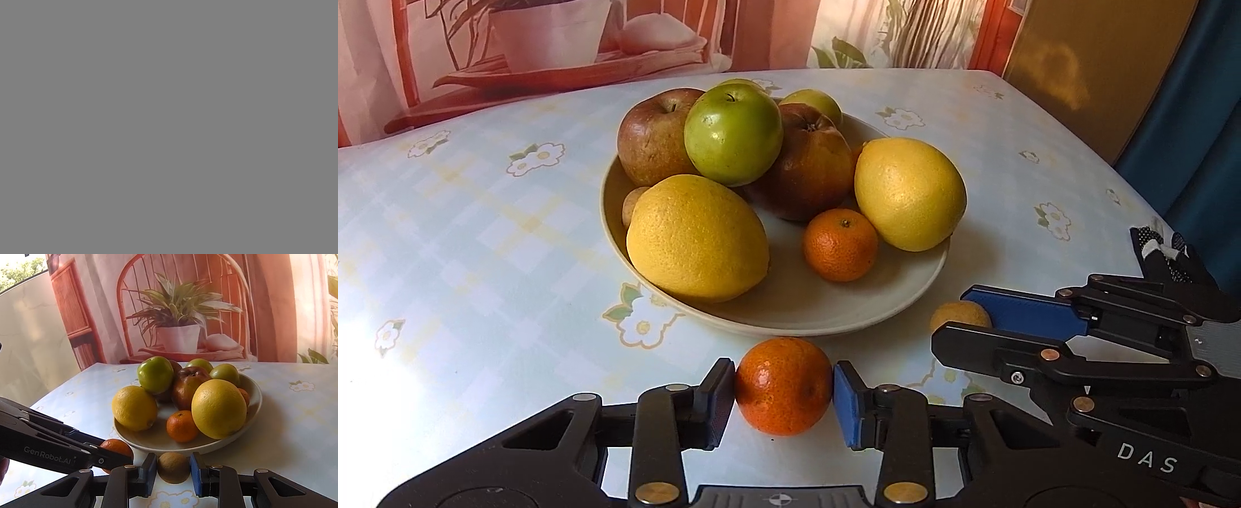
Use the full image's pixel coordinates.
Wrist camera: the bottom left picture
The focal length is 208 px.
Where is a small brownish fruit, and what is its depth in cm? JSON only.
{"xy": [173, 468], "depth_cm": 12.6}
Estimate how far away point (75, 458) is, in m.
0.124
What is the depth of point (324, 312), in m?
0.357
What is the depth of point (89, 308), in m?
0.633
